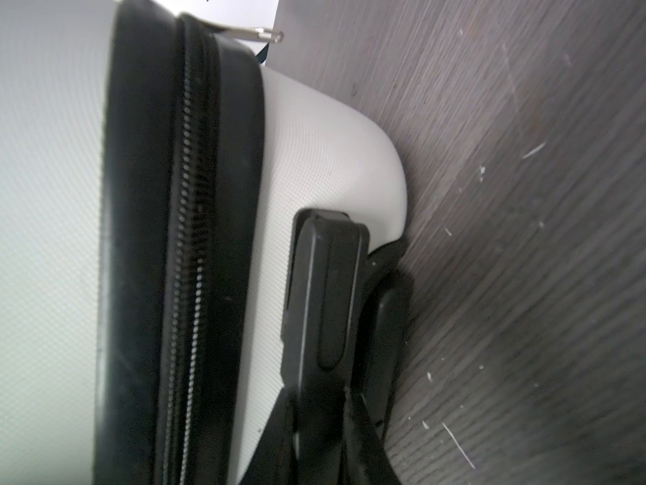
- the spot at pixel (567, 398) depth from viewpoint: 3 in
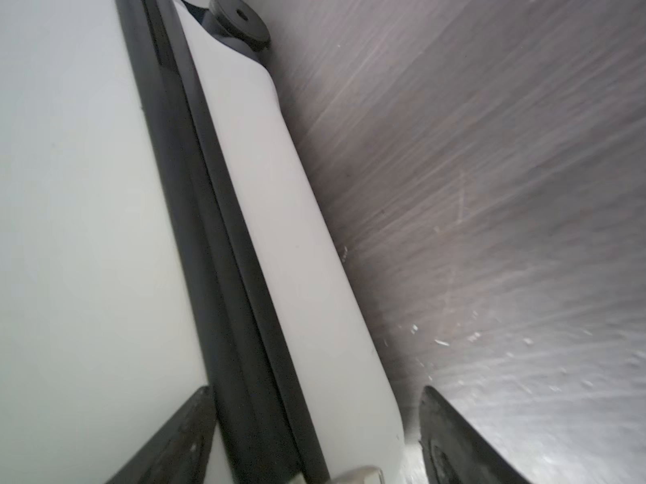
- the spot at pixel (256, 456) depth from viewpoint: 3 in
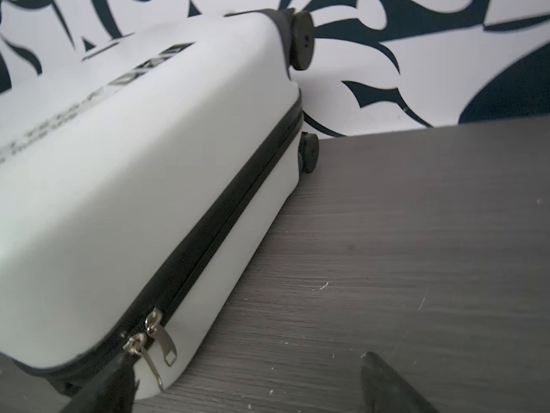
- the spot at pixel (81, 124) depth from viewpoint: 6 in
